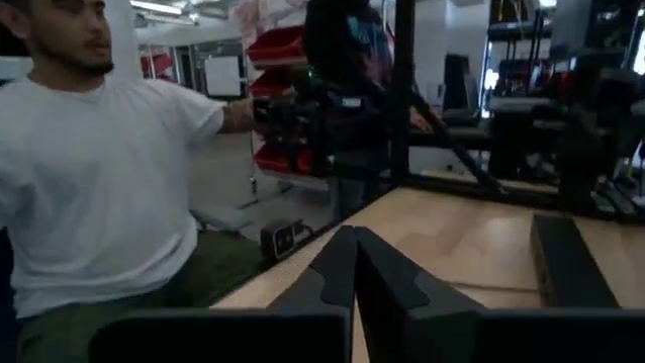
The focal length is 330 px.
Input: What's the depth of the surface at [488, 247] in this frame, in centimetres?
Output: 52.3
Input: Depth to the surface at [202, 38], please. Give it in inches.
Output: 157.5
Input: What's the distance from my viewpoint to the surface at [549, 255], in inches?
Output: 15.6
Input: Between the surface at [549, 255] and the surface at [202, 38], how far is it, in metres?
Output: 4.409
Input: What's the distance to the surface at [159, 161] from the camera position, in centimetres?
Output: 67.5
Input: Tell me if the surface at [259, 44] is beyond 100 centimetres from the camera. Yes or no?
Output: yes
